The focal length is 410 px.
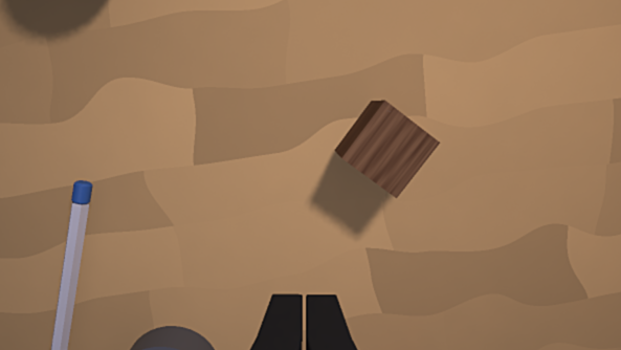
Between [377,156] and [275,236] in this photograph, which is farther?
[275,236]

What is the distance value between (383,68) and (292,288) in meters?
0.122

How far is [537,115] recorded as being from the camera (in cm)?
20.6

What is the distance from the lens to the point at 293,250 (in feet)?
0.694

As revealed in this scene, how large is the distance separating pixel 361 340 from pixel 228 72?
0.157 m

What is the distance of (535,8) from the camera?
0.645ft

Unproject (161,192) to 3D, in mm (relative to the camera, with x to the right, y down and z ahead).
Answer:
(-75, 9, 203)

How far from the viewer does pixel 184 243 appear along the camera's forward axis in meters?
0.208

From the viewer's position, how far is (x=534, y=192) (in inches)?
8.36

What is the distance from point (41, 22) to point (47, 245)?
108 millimetres

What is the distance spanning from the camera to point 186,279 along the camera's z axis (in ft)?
0.693

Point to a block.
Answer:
(386, 147)

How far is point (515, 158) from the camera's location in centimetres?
20.9

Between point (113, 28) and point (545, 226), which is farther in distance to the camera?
point (545, 226)

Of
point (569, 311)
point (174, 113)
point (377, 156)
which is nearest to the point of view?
point (377, 156)

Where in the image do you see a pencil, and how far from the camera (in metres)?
[70, 268], 0.199 metres

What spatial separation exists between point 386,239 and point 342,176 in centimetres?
4.1

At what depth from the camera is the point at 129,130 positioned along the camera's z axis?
0.646 feet

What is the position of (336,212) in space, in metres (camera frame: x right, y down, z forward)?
(0.013, 0.019, 0.209)
